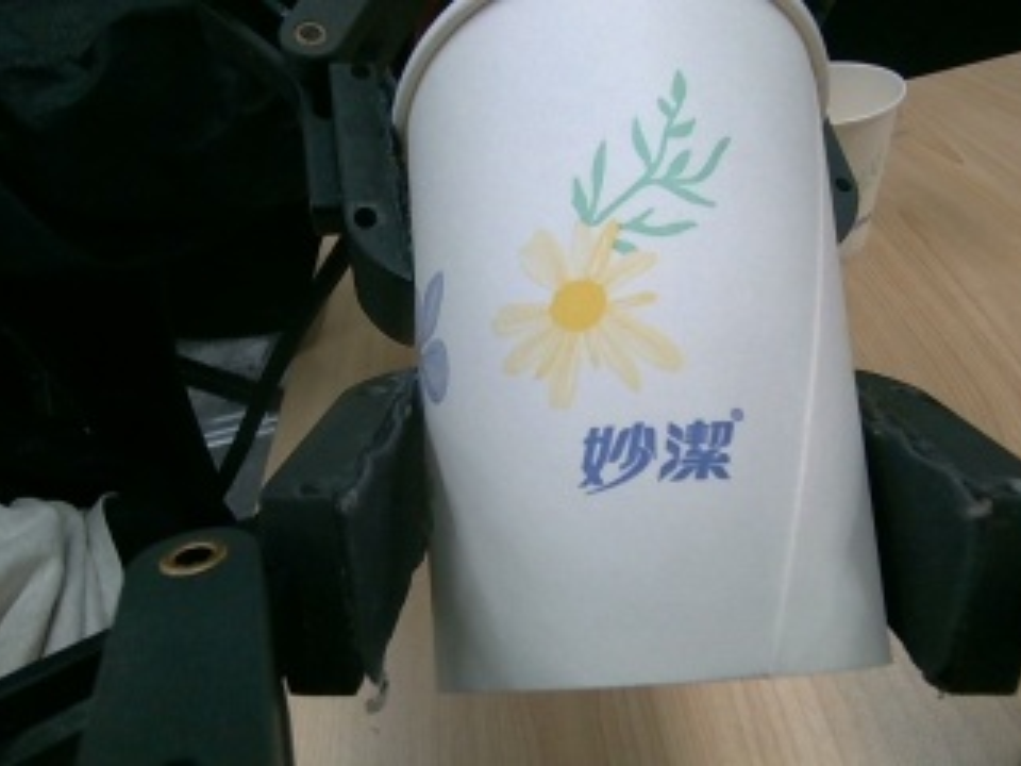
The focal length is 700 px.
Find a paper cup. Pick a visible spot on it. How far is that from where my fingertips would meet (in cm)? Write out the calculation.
Where the fingertips would meet: at (625, 423), depth ~ 11.2 cm
Paper cup: at (652, 553), depth ~ 6.8 cm
Ahead = object depth - fingertip depth = 6.8 - 11.2 = -4.4 cm
Right of the fingertips ~ -0.1 cm
Down from the fingertips ~ 1.0 cm
Distance = sqrt(ahead**2 + right**2 + down**2) = sqrt((-4.4)**2 + (-0.1)**2 + 1.0**2) = 4.5 cm
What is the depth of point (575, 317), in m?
0.075
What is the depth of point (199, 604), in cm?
5.9
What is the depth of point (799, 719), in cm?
20.2
